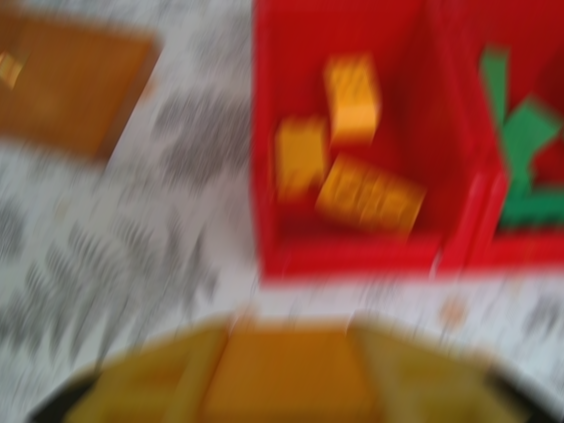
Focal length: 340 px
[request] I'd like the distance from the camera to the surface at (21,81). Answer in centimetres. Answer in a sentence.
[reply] The range from the camera to the surface at (21,81) is 27.7cm.
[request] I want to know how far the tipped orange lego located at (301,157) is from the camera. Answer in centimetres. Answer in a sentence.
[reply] Relative to the camera, the tipped orange lego located at (301,157) sits at a depth of 22.9cm.
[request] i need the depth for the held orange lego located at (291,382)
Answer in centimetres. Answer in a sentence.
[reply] Looking through the camera, the held orange lego located at (291,382) is about 6.9cm away.
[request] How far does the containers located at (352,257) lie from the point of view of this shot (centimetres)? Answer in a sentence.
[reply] The estimated depth of the containers located at (352,257) from the camera is 20.2cm.
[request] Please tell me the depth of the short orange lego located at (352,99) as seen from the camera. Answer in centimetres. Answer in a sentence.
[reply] In this image, the depth of the short orange lego located at (352,99) is roughly 23.7cm.
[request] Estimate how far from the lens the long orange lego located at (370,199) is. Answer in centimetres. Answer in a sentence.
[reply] The depth of the long orange lego located at (370,199) is 23.4cm.
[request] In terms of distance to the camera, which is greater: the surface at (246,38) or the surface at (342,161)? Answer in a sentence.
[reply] Of the surface at (246,38) and the surface at (342,161), the one with the larger depth is the surface at (246,38).
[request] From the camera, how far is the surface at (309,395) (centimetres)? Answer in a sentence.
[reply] The camera sees the surface at (309,395) at a depth of 6.5cm.
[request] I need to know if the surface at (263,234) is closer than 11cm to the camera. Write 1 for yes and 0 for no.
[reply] 0
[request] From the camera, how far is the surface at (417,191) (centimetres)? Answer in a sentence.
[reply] Along the camera's viewing axis, the surface at (417,191) is 24.1cm out.
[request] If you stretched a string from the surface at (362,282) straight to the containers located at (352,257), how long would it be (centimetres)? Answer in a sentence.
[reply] distance from the surface at (362,282) to the containers located at (352,257) is roughly 4.2cm
